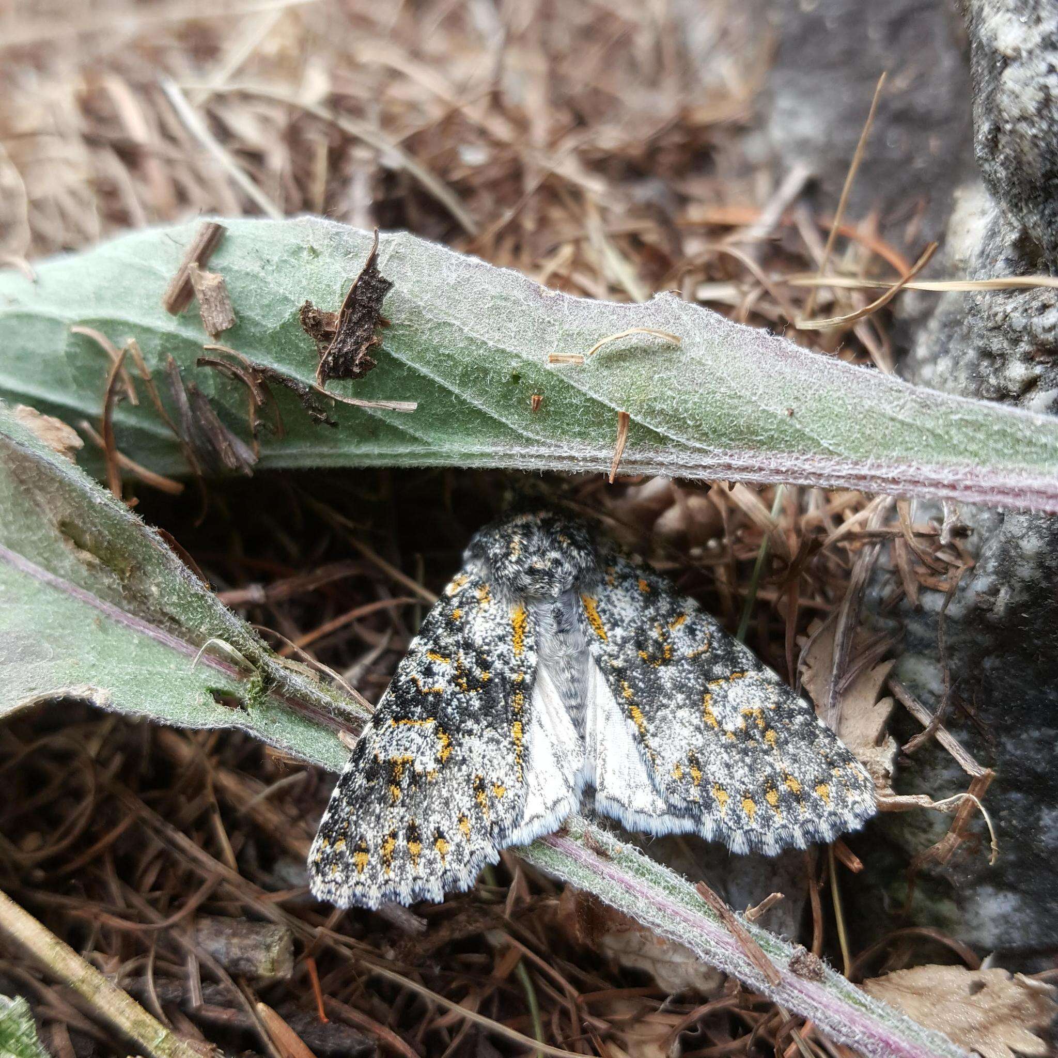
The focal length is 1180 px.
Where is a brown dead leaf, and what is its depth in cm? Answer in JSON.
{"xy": [854, 703], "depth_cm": 6.2}
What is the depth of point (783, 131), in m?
0.086
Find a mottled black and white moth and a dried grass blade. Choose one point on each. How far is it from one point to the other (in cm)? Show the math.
Mottled black and white moth: pixel (571, 724), depth ≈ 6.2 cm
Dried grass blade: pixel (875, 302), depth ≈ 6.2 cm
Gap across the image ≈ 2.7 cm
Depth gap = 6.2 − 6.2 = 0.0 cm
Distance = √(gap across the image² + depth gap²) = √(2.7² + 0.0²) = 2.7 cm
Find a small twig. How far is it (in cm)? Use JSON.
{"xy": [844, 191], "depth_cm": 6.9}
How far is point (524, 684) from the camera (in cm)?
6.2
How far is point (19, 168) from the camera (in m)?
0.086
